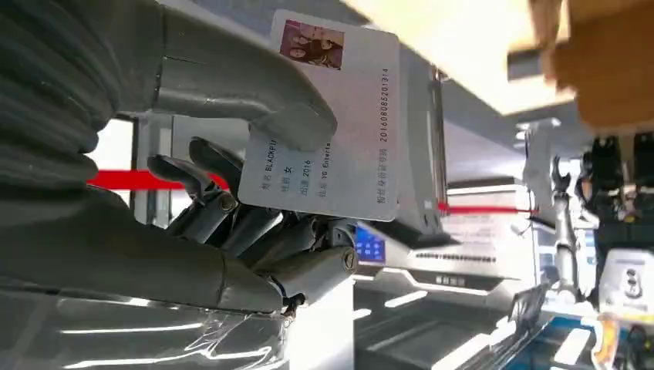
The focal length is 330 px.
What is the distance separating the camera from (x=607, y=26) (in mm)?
168

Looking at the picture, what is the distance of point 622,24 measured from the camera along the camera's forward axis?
16.4cm

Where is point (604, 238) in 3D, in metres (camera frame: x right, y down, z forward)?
(1.390, 0.257, 1.657)

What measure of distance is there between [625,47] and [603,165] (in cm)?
204.8

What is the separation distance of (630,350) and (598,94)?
2.200 metres

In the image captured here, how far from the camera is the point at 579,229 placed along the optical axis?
71.53 inches

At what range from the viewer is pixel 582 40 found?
0.174m

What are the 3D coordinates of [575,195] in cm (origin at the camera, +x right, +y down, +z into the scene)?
(136.3, 4.4, 182.0)

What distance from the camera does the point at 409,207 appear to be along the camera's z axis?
137.0cm

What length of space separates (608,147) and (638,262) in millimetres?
607

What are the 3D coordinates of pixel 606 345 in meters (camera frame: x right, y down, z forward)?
(1.347, 0.761, 1.595)

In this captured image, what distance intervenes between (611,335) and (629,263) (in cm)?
36.7

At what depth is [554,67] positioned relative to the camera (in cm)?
18.2

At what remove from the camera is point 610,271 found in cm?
159.5

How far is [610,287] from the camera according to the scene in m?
1.593

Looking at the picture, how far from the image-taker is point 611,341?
5.209 feet
